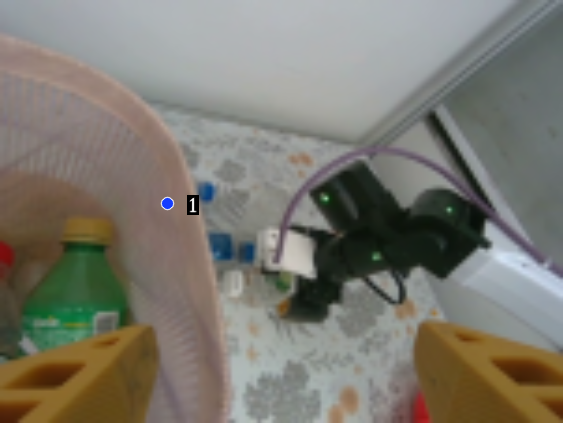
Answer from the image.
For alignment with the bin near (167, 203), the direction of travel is left.
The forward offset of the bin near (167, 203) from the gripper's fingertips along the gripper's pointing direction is 115 millimetres.
